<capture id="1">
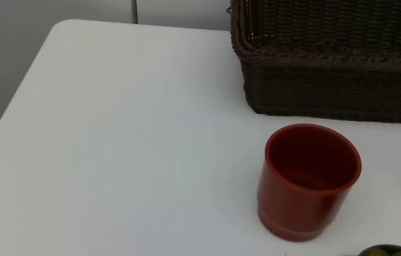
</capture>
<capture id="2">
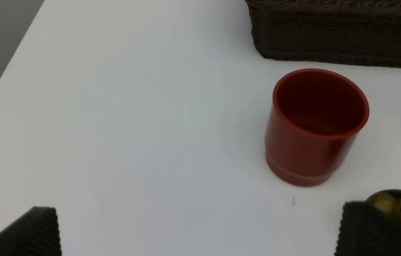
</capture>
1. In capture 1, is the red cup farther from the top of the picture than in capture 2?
Yes.
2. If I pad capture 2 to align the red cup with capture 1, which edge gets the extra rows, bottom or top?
Top.
